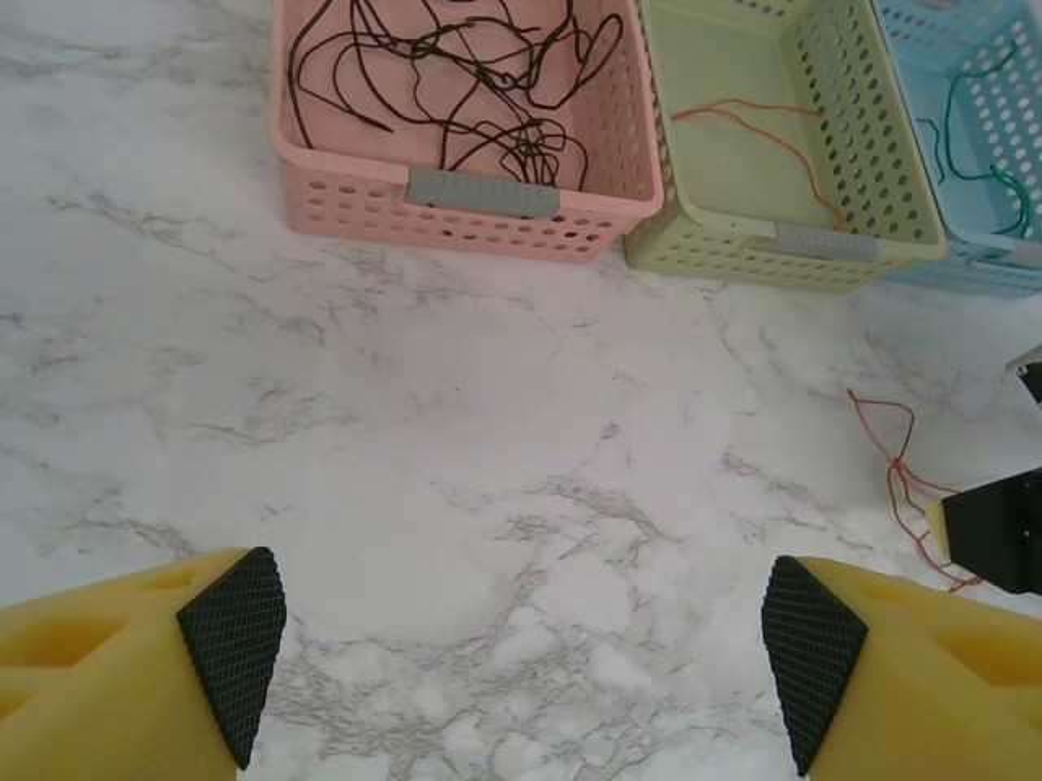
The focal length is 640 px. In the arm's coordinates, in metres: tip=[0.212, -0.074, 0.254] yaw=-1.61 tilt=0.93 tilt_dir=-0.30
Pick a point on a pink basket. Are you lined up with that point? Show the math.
Pink basket: at (345, 186)
Where the gripper would land if lowered vertically: (361, 619)
Error right in the picture: about -0.037 m
Error up in the picture: about 0.206 m
Picture right, in the arm's axes = (cos(yaw), sin(yaw)) = (cos(-1.61), sin(-1.61)) = (-0.039, -0.999)
Picture up, in the arm's axes = (-sin(yaw), cos(yaw)) = (0.999, -0.039)
Move = error right * picture right + error up * picture up = -0.037 * (-0.039, -0.999) + 0.206 * (0.999, -0.039) = (0.207, 0.029) m
Target = tip + move = (0.212, -0.074) + (0.207, 0.029) = (0.419, -0.045) m
Distance to move = sqrt(0.207^2 + 0.029^2) = 0.209 m
Lined up (within 0.02 m)? 0.209 >= 0.02, so no
